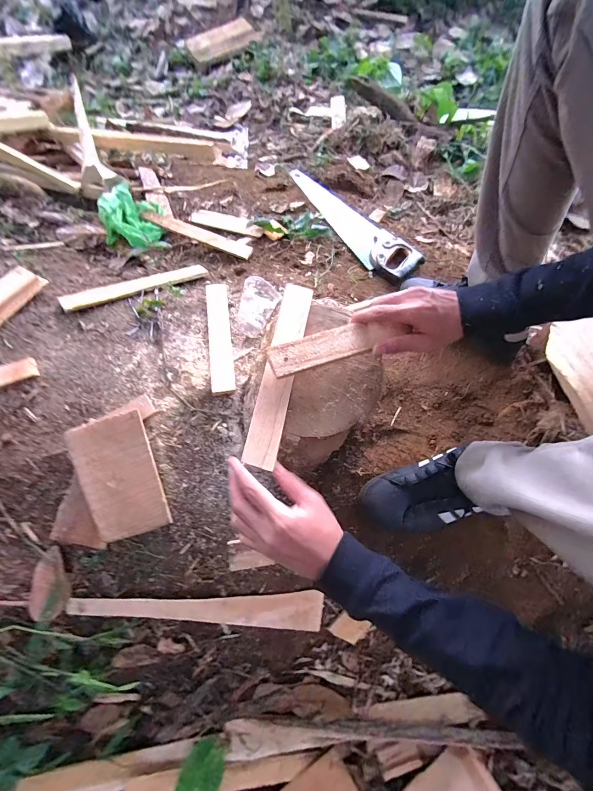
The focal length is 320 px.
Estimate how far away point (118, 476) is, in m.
0.50
